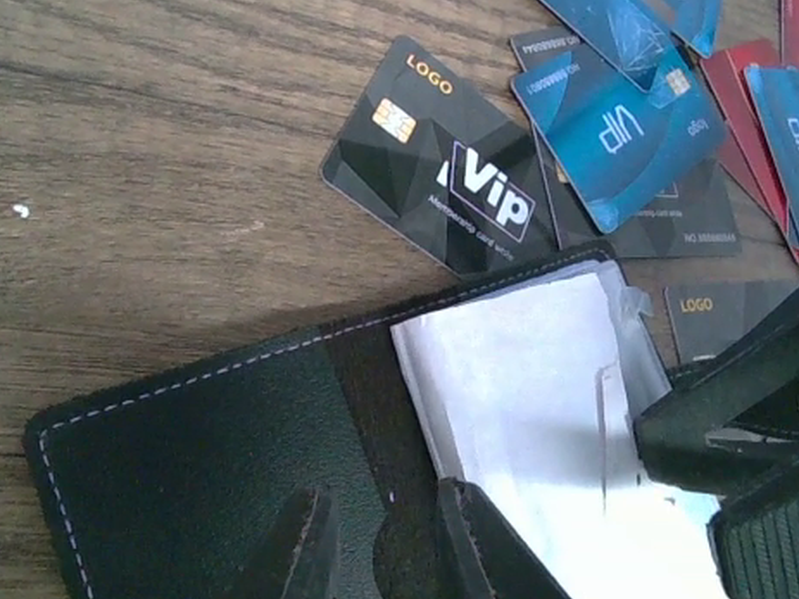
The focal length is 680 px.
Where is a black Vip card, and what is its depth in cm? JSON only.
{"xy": [425, 156], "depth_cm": 17.8}
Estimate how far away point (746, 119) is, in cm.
25.5
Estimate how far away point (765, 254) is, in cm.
24.0
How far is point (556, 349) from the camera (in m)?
0.146
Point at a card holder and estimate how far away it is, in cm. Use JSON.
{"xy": [164, 472], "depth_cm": 12.3}
